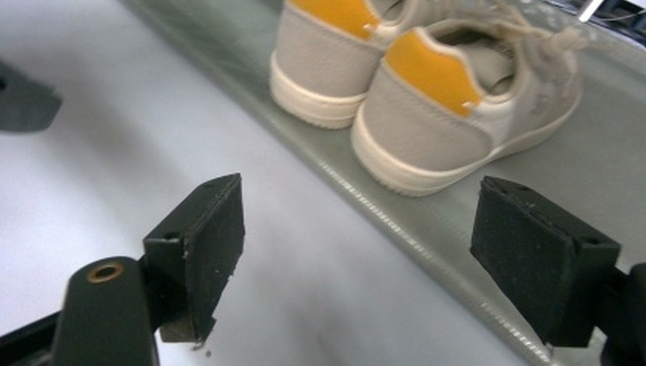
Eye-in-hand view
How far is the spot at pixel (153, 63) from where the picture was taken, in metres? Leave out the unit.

0.205

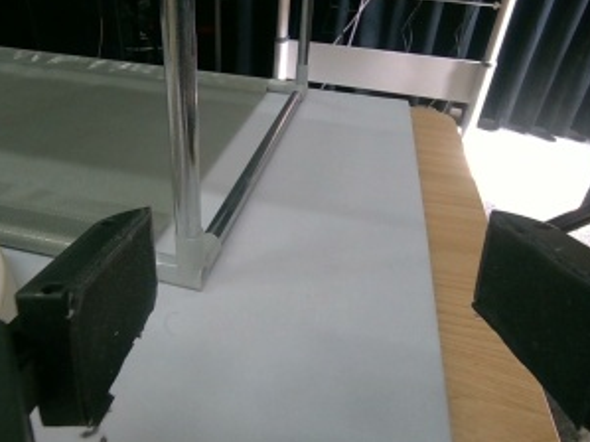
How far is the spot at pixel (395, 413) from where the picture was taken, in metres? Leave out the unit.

0.142

